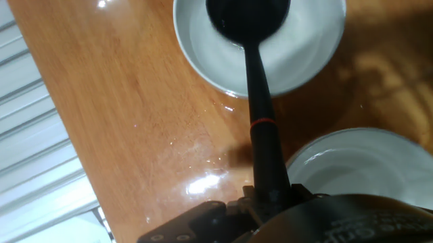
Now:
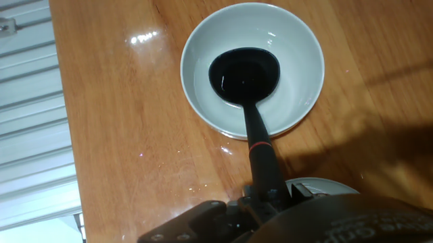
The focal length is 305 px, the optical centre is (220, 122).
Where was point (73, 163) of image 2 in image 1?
[78, 156]
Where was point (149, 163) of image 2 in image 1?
[159, 142]
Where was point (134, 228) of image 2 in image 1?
[159, 211]
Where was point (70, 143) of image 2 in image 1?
[67, 136]
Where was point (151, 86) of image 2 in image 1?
[141, 54]
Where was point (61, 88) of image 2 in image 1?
[40, 76]
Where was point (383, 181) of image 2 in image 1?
[413, 115]
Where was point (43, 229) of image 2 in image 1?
[63, 230]
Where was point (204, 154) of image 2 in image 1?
[217, 121]
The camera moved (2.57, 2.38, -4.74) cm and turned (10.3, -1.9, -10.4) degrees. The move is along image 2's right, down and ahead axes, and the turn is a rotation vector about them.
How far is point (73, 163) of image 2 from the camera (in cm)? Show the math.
In image 1: (78, 156)
Lens distortion: small
With the camera's turn undone = (78, 156) rotated by (-10.3, 1.9, 10.4) degrees = (77, 186)
Shift in y = 186 − 163 = 23 px
Pixels from centre = 186 − 122 = 64 px
Depth = (focal length × move down − pixels from centre × move ahead) / shift = (305 × 2.38 − 64 × (-4.74)) / 23 = (725.9 − (-303.36)) / 23 = 1029.26 / 23 = 44.8 cm
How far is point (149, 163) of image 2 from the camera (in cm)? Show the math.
In image 1: (159, 142)
Lens distortion: small
With the camera's turn undone = (159, 142) rotated by (-10.3, 1.9, 10.4) degrees = (160, 187)
Shift in y = 187 − 163 = 24 px
Pixels from centre = 187 − 122 = 65 px
Depth = (focal length × move down − pixels from centre × move ahead) / shift = (305 × 2.38 − 65 × (-4.74)) / 24 = (725.9 − (-308.1)) / 24 = 1034 / 24 = 43.1 cm
